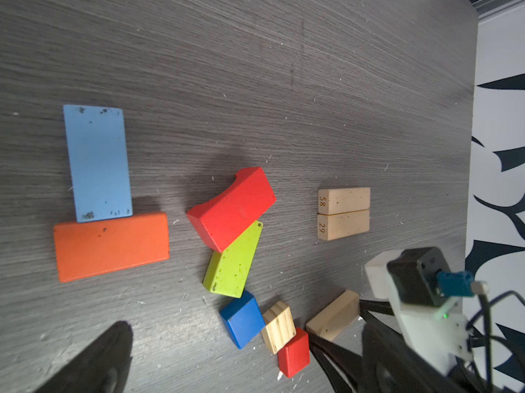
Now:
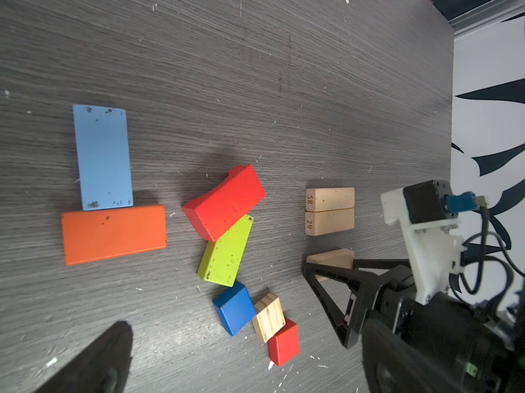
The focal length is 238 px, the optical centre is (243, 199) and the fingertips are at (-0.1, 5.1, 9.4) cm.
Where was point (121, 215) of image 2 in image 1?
[119, 226]
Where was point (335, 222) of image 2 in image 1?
[349, 225]
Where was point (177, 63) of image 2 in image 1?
[180, 55]
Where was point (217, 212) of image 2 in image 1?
[224, 220]
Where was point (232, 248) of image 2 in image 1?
[240, 257]
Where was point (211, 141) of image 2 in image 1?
[217, 141]
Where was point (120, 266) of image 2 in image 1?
[120, 278]
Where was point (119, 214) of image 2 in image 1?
[117, 225]
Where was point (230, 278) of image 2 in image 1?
[238, 289]
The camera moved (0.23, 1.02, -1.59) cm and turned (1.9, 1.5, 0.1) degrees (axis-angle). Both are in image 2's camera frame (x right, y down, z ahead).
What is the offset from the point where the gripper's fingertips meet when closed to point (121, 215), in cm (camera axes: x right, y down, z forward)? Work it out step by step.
Same point in image 1: (119, 226)
Lens distortion: small
Corrected for the turn = (119, 226) rotated by (-1.9, -1.5, -0.1) degrees = (110, 235)
Shift in y = 235 − 215 = 20 px
Pixels from centre = 235 − 199 = 36 px
Depth = (focal length × move down − pixels from centre × move ahead) / shift = (238 × 1.02 − 36 × (-1.59)) / 20 = (242.76 − (-57.24)) / 20 = 300 / 20 = 15.0 cm
Right of the camera = (x − centre x) × depth / focal length = (121 − 243) × 15.0 / 238 = -7.7 cm
Down from the camera = (y − centre y) × depth / focal length = (215 − 199) × 15.0 / 238 = 1.0 cm
From the fingertips = (right, down, depth) − fingertips = (-7.7, 1.0, 15.0) − (-0.1, 5.1, 9.4) = (-7.6, -4.1, 5.6) cm
Between the fingers? no
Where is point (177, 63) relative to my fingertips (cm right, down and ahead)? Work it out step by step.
Same point in image 1: (180, 55)
Lens distortion: small
Corrected for the turn = (180, 55) rotated by (-1.9, -1.5, -0.1) degrees = (174, 65)
Shift in x = 174 − 177 = -3 px, too small to triangulate
Depth ≈ 19.0 cm
Right of the camera ≈ -5.3 cm
Down from the camera ≈ -10.1 cm
From the fingertips = (right, down, depth) − fingertips = (-5.3, -10.1, 19.0) − (-0.1, 5.1, 9.4) = (-5.2, -15.2, 9.6) cm
Between the fingers? no
